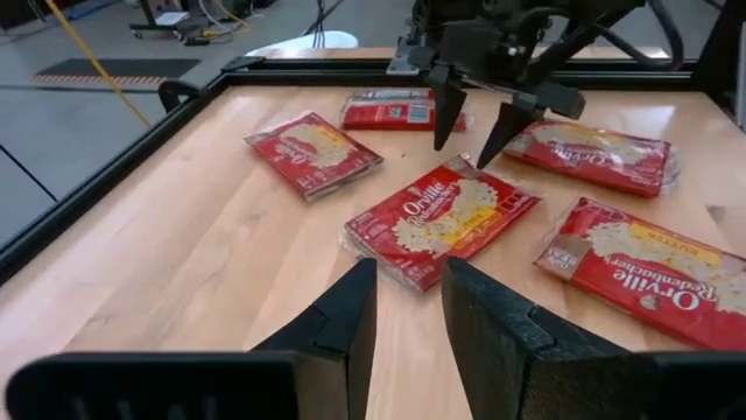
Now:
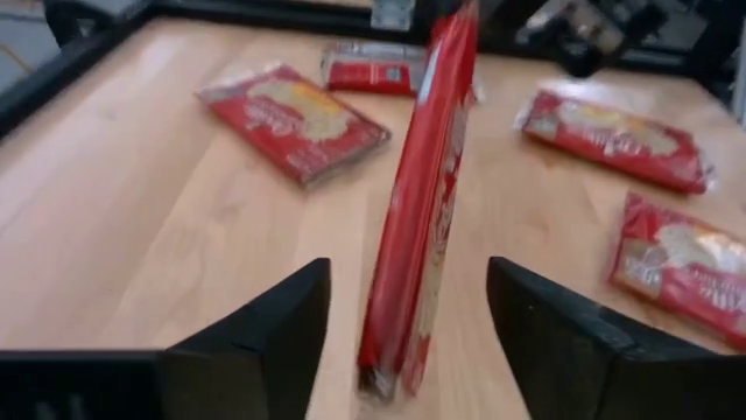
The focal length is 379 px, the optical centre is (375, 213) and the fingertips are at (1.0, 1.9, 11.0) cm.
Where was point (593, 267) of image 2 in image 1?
[527, 257]
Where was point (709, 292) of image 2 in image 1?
[623, 276]
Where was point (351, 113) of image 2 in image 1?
[354, 145]
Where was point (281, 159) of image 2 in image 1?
[294, 181]
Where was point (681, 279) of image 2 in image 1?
[599, 265]
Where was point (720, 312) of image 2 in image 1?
[629, 292]
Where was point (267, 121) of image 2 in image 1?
[290, 155]
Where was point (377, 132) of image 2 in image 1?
[371, 158]
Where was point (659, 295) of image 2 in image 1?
[572, 277]
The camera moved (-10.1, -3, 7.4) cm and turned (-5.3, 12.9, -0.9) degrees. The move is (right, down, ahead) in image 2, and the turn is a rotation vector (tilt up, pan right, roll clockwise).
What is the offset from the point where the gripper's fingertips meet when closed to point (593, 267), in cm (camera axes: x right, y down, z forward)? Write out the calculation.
Same point in image 1: (527, 257)
Lens distortion: small
With the camera's turn undone = (527, 257) rotated by (5.3, -12.9, 0.9) degrees = (434, 222)
Disparity in x = 434 - 593 = -159 px
Pixels from centre = 434 - 375 = 59 px
Depth = (focal length * move right - pixels from centre * move ahead) / disparity = (379 * (-10.1) - 59 * 7.4) / (-159) = (-3827.9 - 436.6) / (-159) = -4264.5 / (-159) = 26.8 cm
Right of the camera = (x - centre x) * depth / focal length = (593 - 375) * 26.8 / 379 = 15.4 cm
Down from the camera = (y - centre y) * depth / focal length = (267 - 213) * 26.8 / 379 = 3.8 cm
Offset = (right, down, depth) - fingertips = (15.4, 3.8, 26.8) - (1.0, 1.9, 11.0) = (14.4, 1.9, 15.8) cm
Between the fingers? no
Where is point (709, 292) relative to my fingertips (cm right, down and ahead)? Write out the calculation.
Same point in image 1: (623, 276)
Lens distortion: small
With the camera's turn undone = (623, 276) rotated by (5.3, -12.9, 0.9) degrees = (513, 238)
Disparity in x = 513 - 709 = -196 px
Pixels from centre = 513 - 375 = 138 px
Depth = (focal length * move right - pixels from centre * move ahead) / disparity = (379 * (-10.1) - 138 * 7.4) / (-196) = (-3827.9 - 1021.2) / (-196) = -4849.1 / (-196) = 24.7 cm
Right of the camera: about 22.0 cm
Down from the camera: about 5.2 cm
Offset = (right, down, depth) - fingertips = (22.0, 5.2, 24.7) - (1.0, 1.9, 11.0) = (21.0, 3.3, 13.7) cm
Between the fingers? no
